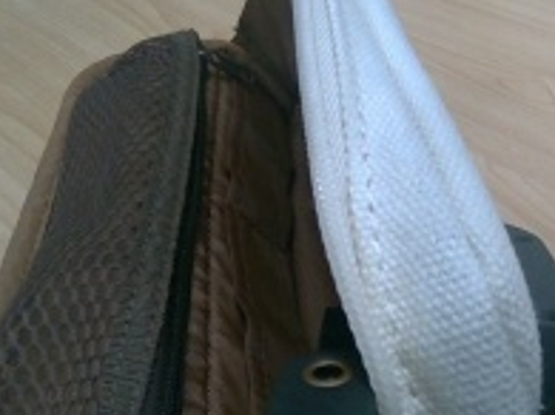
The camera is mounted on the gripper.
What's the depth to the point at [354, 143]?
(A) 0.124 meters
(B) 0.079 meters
B
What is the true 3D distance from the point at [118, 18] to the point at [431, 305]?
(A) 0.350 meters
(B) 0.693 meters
A
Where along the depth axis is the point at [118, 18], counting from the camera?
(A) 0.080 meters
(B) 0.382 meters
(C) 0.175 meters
B
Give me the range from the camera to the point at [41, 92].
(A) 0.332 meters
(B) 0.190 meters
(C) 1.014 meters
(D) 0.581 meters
A
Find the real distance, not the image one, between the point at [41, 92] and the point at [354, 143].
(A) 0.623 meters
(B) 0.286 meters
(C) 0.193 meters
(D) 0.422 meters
B
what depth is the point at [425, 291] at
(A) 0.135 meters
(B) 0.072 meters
B
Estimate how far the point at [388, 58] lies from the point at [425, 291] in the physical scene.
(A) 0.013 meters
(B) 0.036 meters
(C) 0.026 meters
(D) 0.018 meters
B
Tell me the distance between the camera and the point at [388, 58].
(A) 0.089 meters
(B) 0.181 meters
A
